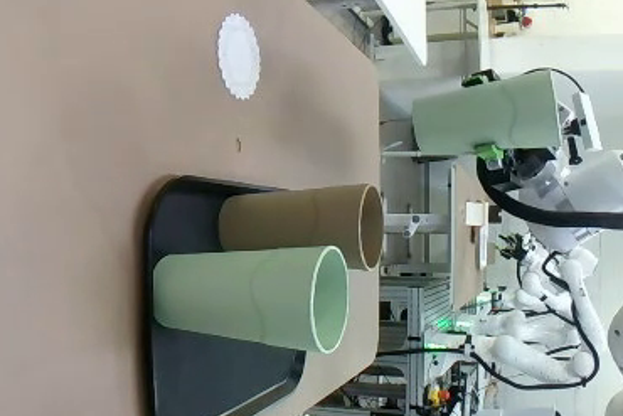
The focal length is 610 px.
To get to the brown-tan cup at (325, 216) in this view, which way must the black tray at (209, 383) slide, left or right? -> Right
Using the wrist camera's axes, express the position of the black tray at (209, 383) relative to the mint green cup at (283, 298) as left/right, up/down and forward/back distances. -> Left by 0.098 m, down by 0.099 m and forward by 0.172 m
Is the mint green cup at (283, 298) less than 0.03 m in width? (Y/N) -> N
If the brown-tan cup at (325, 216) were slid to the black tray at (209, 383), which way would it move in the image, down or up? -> Down
